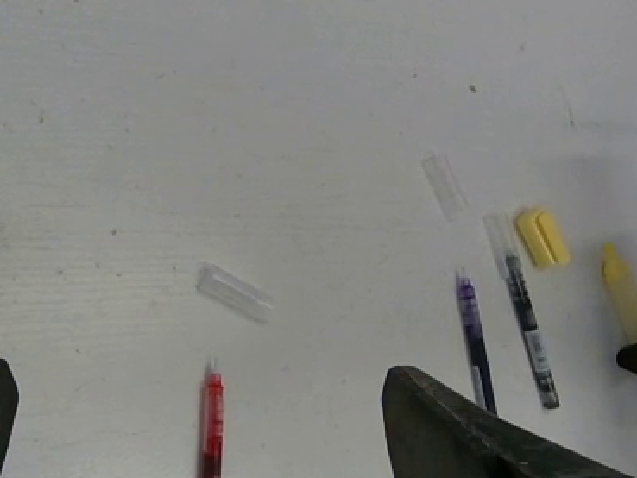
### If I'm looking through this camera, how far away is the translucent yellow highlighter seen at (622, 289) (centimetres)? Leave out the unit.
55.7

### Compare the depth of the surface at (563, 94) and the surface at (332, 185); which is closer to the camera?
surface at (332, 185)

### Checking: how far is the surface at (156, 471) from my camera right now (centimetres)? Leave out the unit.
31.3

